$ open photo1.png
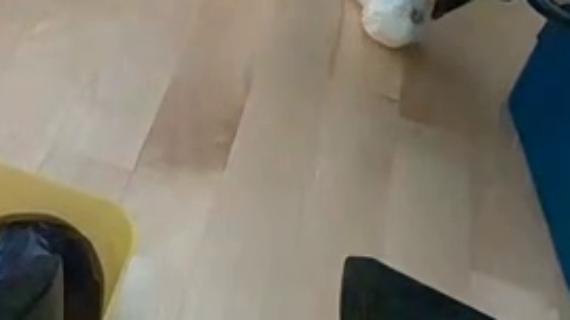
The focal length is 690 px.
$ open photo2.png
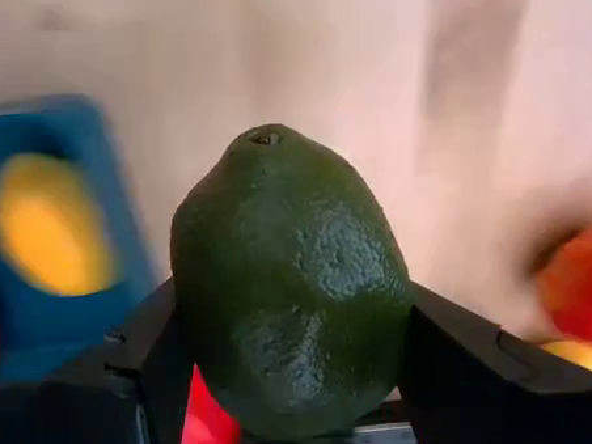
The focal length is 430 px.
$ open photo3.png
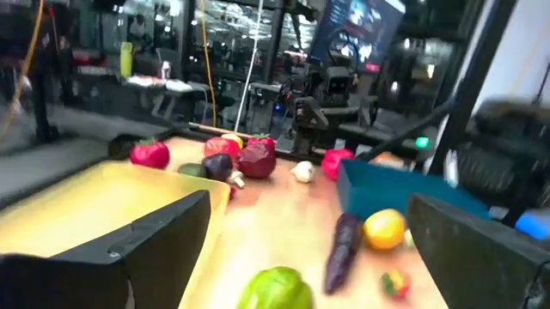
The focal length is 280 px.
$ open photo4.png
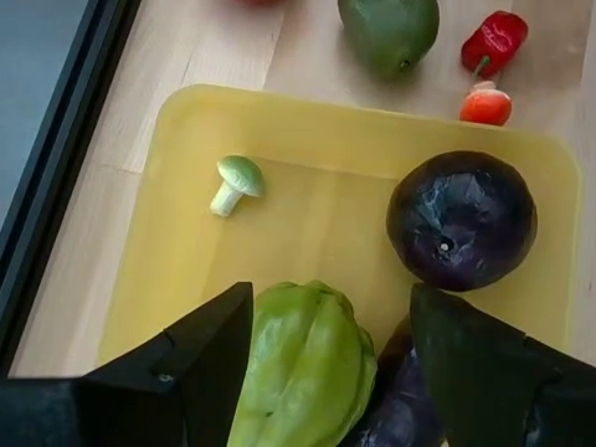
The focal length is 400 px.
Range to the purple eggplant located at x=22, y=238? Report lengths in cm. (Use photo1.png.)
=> 25.3
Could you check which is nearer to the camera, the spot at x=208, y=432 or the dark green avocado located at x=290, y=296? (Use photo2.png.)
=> dark green avocado located at x=290, y=296
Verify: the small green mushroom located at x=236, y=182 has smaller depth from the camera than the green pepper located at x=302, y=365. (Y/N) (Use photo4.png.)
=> N.
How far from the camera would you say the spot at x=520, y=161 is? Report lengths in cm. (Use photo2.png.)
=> 26.5
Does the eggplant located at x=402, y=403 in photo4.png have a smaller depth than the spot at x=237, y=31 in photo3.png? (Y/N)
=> Y.
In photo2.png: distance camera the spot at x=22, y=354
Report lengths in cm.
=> 29.1
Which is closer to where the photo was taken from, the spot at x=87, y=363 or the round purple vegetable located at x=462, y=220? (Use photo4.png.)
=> round purple vegetable located at x=462, y=220
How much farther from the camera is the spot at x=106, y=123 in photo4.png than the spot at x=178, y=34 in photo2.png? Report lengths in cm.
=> 5.6
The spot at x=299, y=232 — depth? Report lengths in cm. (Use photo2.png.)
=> 7.5
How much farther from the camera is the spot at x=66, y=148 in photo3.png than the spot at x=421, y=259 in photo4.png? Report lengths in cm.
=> 226.5
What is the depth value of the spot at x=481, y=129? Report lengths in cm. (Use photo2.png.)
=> 25.1
